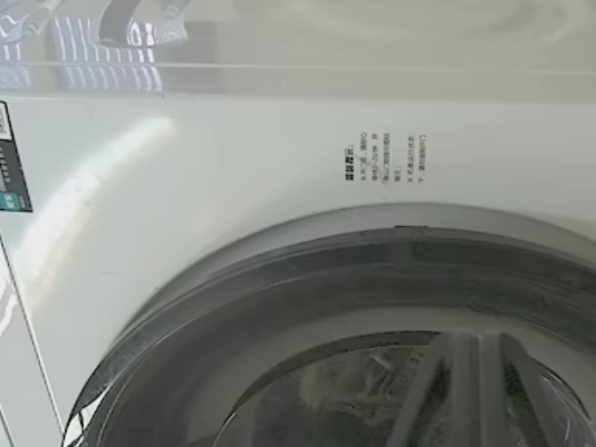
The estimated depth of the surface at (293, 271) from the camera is 0.404 m.
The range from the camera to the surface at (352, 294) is 0.408 m.
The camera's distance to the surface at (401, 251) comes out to 0.392 m.
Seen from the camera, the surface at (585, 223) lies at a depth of 0.411 m.
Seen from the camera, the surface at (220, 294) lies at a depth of 0.419 m.
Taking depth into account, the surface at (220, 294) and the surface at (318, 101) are 0.115 m apart.
